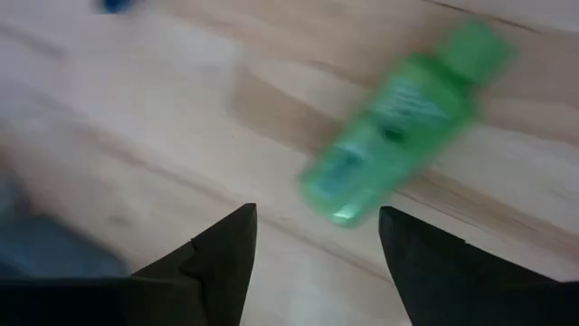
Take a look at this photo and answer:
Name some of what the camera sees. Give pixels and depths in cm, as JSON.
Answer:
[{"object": "green bottle", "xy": [397, 119], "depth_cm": 11.0}]

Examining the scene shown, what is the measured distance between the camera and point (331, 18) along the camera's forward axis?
0.421 ft

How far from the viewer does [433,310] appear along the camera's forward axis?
7.3 cm

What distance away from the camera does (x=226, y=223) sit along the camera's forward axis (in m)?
0.087

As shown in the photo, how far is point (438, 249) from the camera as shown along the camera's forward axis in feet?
0.234

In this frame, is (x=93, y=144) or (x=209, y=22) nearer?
(x=209, y=22)

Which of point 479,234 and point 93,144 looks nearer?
point 479,234

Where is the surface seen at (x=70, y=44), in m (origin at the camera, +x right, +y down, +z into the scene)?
(-0.149, -0.081, 0.194)

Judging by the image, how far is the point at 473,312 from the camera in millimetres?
60

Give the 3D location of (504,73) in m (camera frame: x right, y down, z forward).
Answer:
(0.082, -0.036, 0.112)

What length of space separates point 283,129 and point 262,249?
0.273 ft

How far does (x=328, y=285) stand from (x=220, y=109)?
0.125m

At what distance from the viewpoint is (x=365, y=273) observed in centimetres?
16.8

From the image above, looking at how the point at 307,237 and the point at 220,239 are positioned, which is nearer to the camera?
the point at 220,239

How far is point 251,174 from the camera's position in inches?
6.86

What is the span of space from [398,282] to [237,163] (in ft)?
0.371

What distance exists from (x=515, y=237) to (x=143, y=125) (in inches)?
8.59

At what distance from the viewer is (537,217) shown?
0.125 meters
